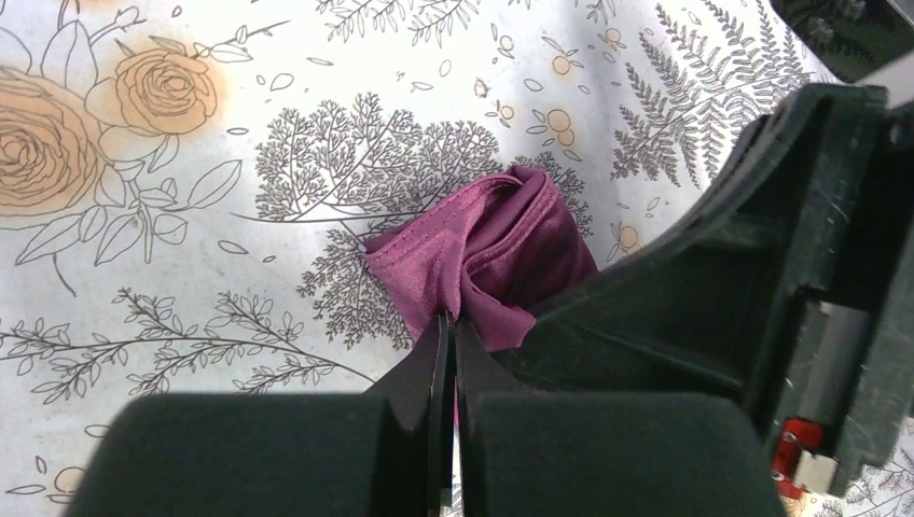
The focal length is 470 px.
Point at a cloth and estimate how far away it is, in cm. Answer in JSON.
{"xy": [489, 252], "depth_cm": 14.9}
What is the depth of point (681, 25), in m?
0.223
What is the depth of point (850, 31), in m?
0.142
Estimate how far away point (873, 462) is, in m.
0.103
